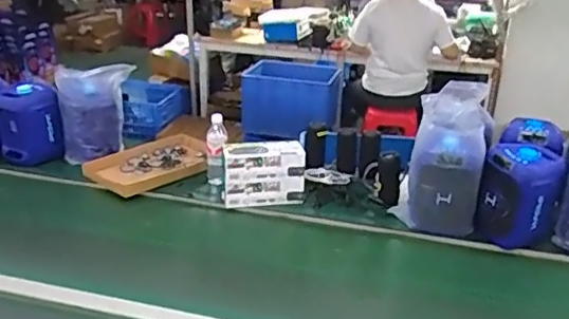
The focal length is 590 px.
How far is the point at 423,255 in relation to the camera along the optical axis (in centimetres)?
168.1

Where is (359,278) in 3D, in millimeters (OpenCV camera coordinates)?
(199, 317, 1579)

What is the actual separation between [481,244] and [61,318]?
1.100 meters

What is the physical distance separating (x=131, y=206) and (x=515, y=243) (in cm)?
111.1

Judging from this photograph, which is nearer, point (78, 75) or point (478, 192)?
point (478, 192)

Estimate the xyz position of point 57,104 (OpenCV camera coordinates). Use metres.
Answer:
(-0.792, -0.194, 2.068)

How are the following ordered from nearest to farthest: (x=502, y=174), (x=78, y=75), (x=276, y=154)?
(x=502, y=174), (x=276, y=154), (x=78, y=75)

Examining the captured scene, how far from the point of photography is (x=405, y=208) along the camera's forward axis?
1.802 m

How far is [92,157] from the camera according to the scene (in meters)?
2.111

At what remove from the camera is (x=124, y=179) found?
80.82 inches

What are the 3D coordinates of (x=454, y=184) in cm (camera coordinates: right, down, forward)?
(46.3, 6.8, 161.6)

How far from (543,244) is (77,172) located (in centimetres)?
148.9

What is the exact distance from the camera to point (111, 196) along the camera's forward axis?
184.9 cm

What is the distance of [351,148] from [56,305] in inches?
43.06

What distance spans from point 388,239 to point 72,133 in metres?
1.123

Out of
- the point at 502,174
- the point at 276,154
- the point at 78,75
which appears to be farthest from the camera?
the point at 78,75

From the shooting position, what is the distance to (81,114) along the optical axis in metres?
2.055

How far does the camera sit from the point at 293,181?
182.0 cm

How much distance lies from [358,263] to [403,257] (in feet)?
0.479

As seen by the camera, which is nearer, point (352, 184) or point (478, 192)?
point (478, 192)

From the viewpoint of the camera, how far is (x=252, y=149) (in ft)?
5.841

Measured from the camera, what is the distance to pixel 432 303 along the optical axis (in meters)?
1.563
